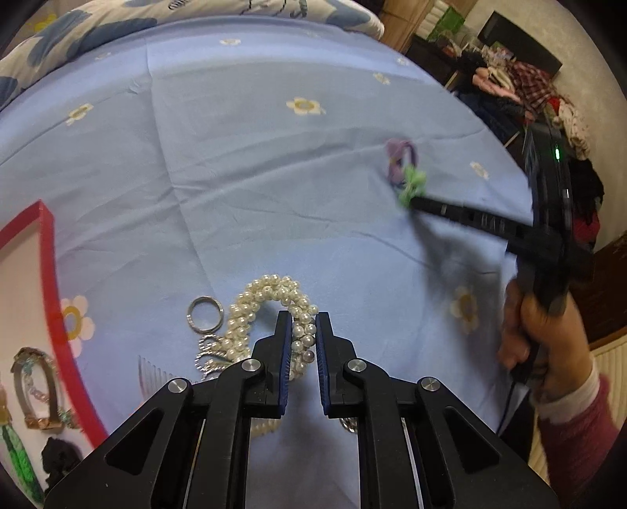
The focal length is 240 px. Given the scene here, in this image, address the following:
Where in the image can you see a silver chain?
(209,356)

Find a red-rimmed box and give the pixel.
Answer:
(47, 282)

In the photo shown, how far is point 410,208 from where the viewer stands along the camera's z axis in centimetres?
23.7

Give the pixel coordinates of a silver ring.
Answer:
[205, 313]

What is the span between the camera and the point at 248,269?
167 mm

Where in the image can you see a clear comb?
(151,372)

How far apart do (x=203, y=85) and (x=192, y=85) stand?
0.016 m

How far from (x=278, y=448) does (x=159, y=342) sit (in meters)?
0.101

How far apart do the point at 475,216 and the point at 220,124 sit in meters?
0.261

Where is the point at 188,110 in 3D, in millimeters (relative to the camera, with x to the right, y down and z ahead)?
(-133, -173, 221)

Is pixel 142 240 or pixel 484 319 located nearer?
pixel 142 240

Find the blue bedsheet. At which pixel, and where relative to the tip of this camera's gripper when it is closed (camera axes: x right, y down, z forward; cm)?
(274, 176), offset (-2.5, -10.9, 7.9)

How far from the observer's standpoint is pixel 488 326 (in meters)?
0.189

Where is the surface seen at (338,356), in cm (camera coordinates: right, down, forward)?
(1.4, 3.7, 8.6)

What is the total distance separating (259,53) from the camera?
0.337 meters

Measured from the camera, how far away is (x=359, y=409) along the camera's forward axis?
6.7cm

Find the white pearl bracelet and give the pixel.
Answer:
[270,298]

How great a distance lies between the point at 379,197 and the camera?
234 millimetres

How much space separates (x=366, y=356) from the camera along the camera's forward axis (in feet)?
0.518

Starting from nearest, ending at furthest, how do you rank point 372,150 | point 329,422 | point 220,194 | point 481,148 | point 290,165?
1. point 329,422
2. point 220,194
3. point 290,165
4. point 372,150
5. point 481,148

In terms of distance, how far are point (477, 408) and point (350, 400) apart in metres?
0.194

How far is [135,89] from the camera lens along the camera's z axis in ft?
0.724

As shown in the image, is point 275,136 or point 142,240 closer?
point 142,240
